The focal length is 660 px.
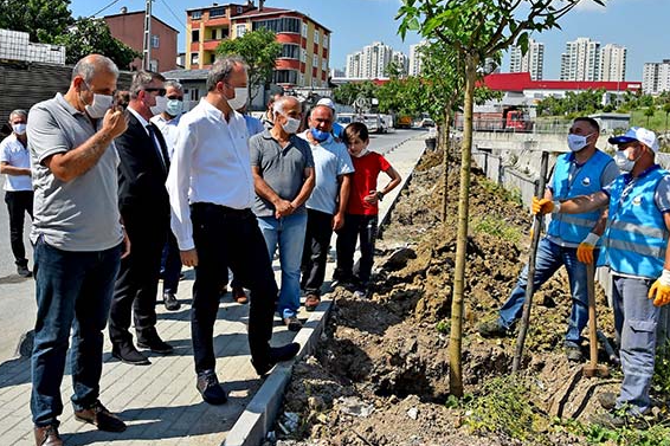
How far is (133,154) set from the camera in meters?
4.70

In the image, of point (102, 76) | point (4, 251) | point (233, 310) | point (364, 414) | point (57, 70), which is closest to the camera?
point (102, 76)

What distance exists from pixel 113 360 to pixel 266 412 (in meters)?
1.71

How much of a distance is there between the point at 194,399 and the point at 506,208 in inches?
394

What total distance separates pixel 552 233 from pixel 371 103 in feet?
248

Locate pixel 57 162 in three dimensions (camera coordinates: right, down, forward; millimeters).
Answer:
(-1352, -293, 3106)

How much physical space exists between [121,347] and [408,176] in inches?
604

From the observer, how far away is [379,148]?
131ft

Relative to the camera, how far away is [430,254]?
24.8ft

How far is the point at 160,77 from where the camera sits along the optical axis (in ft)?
17.9

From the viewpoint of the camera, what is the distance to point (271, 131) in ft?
18.5

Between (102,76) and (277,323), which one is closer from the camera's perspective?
(102,76)

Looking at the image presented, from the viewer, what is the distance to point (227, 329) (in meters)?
5.72

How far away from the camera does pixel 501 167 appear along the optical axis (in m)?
17.6

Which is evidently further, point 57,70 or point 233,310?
point 57,70

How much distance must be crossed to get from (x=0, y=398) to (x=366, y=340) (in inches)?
104

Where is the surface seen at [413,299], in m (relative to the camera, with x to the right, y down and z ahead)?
(0.75, 0.74, 6.45)

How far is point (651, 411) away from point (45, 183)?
382 cm

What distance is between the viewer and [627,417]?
4.12 m

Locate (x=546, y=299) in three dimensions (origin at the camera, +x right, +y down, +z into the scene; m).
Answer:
(1.91, 0.70, 6.19)

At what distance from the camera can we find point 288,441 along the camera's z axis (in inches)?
142

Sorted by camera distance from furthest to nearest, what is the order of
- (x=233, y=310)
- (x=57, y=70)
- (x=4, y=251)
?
(x=57, y=70), (x=4, y=251), (x=233, y=310)

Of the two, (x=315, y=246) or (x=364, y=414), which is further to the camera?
(x=315, y=246)
